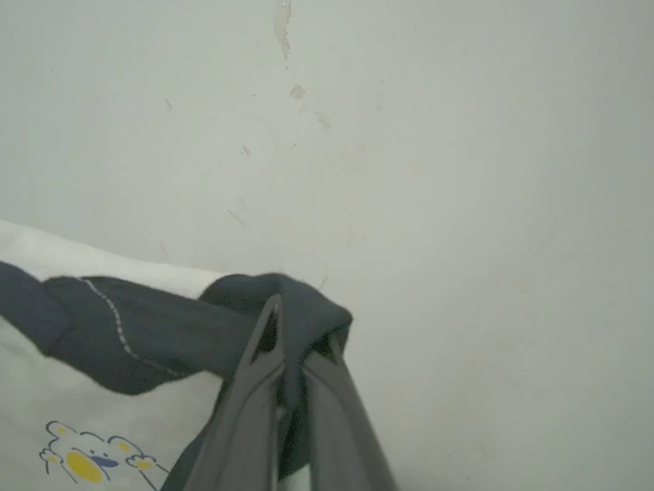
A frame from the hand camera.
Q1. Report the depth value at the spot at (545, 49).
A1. Maybe 37.6cm.

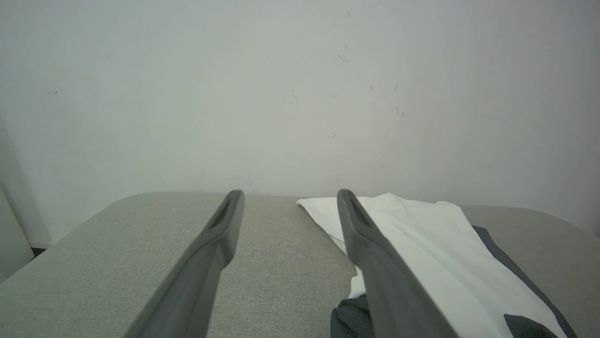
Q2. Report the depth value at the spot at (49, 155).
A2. Maybe 63.7cm.

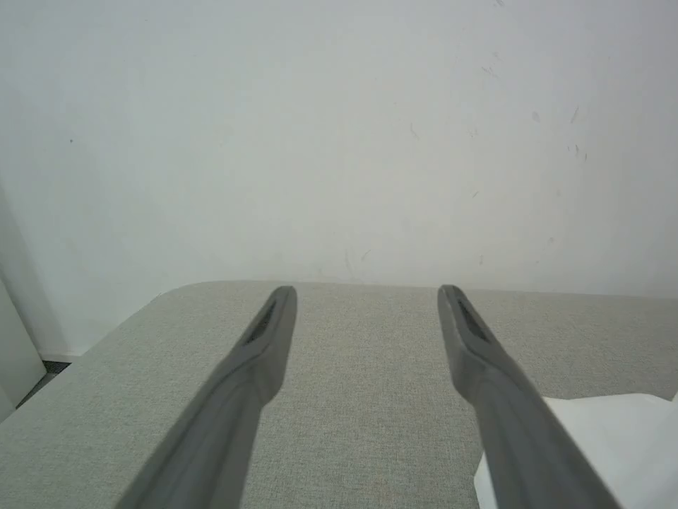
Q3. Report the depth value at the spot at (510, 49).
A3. Maybe 49.7cm.

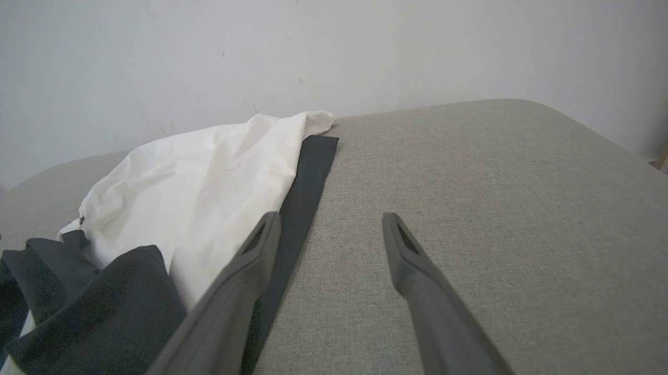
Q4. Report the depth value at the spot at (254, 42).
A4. Maybe 52.7cm.

